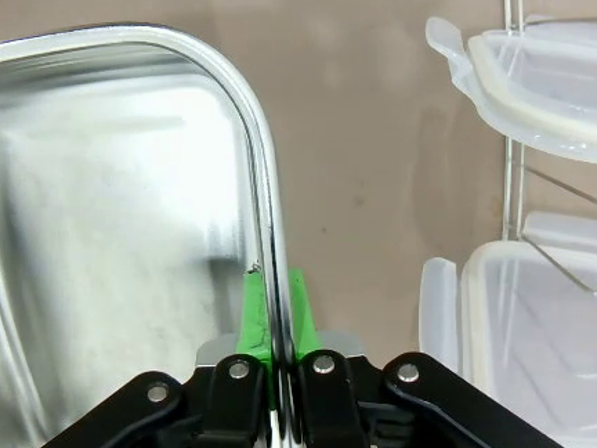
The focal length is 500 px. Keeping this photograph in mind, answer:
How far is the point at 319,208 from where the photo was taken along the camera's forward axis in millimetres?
282

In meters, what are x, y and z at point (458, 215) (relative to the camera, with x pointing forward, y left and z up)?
(0.276, -0.091, 0.005)

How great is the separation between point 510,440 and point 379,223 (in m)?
0.205

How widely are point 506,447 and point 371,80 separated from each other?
21.6 centimetres

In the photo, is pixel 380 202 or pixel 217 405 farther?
pixel 380 202

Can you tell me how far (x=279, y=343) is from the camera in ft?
0.393

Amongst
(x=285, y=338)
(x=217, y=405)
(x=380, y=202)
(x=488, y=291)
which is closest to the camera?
(x=217, y=405)

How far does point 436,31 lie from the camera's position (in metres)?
0.246

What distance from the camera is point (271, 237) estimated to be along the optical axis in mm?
122

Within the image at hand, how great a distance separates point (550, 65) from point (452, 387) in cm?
21.7

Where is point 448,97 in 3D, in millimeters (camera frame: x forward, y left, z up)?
(259, -82, 68)

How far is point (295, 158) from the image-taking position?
27.5 centimetres

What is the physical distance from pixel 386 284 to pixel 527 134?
0.172 m

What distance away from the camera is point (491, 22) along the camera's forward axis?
0.245 metres

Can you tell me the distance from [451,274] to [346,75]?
0.118 meters

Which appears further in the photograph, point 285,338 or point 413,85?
point 413,85

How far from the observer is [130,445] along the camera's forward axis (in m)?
0.088

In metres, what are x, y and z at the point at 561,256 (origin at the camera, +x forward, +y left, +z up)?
(0.260, -0.151, -0.020)

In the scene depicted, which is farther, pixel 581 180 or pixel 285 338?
pixel 581 180

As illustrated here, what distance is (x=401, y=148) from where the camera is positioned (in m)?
0.269

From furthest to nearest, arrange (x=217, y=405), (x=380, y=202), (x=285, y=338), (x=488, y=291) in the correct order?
1. (x=380, y=202)
2. (x=488, y=291)
3. (x=285, y=338)
4. (x=217, y=405)

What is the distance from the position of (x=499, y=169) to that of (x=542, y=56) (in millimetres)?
69

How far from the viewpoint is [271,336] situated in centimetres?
11.8
